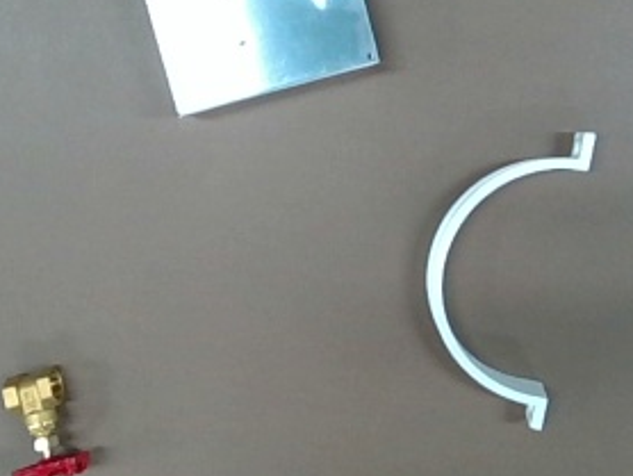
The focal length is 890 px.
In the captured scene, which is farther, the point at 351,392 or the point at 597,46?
the point at 351,392

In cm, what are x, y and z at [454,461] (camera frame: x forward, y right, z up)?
(62.4, 9.6, -15.5)

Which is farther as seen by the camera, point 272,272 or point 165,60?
point 272,272

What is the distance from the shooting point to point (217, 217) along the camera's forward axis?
1.959ft

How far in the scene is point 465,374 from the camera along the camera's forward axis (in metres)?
0.614

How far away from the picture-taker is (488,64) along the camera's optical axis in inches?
22.82

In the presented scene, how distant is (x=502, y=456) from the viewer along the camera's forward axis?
623 millimetres

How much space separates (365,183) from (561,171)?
131 mm

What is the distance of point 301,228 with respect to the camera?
59.8 cm

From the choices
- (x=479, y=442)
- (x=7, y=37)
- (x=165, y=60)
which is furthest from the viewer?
(x=479, y=442)

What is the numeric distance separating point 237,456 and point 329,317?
0.118 metres

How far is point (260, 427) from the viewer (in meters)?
0.621

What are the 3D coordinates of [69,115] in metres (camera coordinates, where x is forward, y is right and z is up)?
(0.587, -0.166, 0.083)

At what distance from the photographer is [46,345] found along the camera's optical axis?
61.3 cm

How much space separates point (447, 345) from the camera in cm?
60.9

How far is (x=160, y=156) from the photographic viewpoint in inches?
23.27

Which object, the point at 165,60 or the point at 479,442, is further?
the point at 479,442

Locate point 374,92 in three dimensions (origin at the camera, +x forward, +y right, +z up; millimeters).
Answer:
(583, 38, 97)

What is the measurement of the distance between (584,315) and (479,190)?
12.0cm

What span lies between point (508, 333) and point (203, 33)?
28.6 cm

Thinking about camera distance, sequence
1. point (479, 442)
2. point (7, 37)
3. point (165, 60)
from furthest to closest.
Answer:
1. point (479, 442)
2. point (7, 37)
3. point (165, 60)

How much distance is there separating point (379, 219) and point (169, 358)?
17.3cm

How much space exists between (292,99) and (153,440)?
25.6 centimetres
